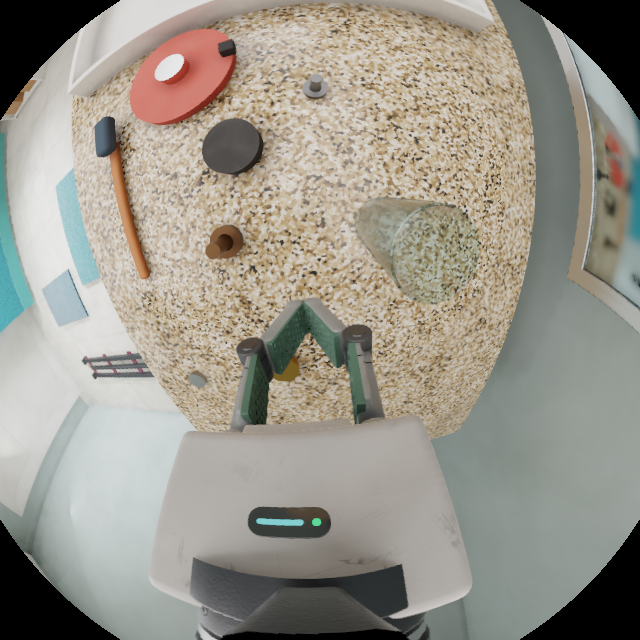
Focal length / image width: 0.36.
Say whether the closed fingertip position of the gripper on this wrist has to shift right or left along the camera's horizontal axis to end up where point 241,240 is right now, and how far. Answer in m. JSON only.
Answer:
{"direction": "left", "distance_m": 0.085}

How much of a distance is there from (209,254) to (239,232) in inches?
2.08

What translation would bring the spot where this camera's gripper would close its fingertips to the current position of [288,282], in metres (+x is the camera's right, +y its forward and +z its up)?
(-0.032, 0.137, 0.049)

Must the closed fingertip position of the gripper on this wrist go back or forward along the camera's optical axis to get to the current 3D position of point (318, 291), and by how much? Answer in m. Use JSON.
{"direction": "forward", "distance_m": 0.146}

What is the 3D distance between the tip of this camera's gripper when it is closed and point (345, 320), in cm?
17.9

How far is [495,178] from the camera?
0.214 metres

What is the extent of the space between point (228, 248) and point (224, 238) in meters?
0.014

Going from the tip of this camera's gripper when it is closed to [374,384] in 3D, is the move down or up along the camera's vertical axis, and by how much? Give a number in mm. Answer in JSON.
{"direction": "down", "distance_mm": 29}

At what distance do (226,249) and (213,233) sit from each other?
33 millimetres

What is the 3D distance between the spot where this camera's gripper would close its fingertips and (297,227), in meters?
0.149

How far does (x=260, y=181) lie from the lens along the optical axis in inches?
8.79

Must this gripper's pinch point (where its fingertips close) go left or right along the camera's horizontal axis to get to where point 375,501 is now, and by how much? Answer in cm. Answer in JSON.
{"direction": "right", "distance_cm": 2.2}

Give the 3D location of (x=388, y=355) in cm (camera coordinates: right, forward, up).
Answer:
(11.7, 37.3, -6.1)

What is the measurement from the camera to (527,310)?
0.478m

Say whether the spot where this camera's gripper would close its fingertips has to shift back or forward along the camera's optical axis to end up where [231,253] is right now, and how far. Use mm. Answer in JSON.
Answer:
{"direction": "forward", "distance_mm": 98}

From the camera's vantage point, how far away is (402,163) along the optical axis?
21.6 centimetres

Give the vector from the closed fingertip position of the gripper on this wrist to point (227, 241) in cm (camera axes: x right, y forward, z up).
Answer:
(-9.6, 7.8, 9.0)

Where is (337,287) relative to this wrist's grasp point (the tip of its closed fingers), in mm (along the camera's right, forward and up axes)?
(33, 144, 43)

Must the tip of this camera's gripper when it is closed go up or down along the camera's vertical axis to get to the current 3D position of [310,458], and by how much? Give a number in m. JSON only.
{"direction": "down", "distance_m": 0.036}

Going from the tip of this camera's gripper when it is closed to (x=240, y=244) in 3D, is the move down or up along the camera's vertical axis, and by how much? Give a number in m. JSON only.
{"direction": "up", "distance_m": 0.090}
